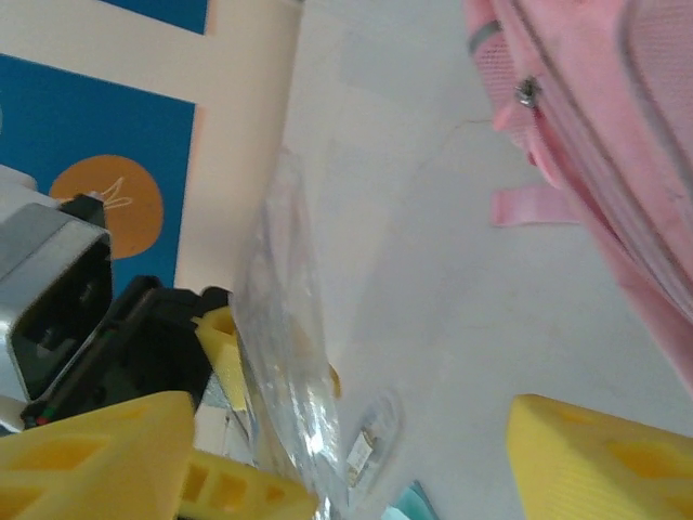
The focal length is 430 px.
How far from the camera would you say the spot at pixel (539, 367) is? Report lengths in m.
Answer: The camera is 0.275 m from the spot at pixel (539, 367).
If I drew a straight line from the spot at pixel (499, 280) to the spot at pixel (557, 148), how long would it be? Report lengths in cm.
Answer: 13.8 cm
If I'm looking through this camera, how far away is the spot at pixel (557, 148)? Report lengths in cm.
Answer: The spot at pixel (557, 148) sits about 18.8 cm away.
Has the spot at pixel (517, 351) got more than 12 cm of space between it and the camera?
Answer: yes
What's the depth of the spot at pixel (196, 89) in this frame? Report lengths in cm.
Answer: I'd say 69.5 cm.
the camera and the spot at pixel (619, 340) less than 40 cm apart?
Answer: yes
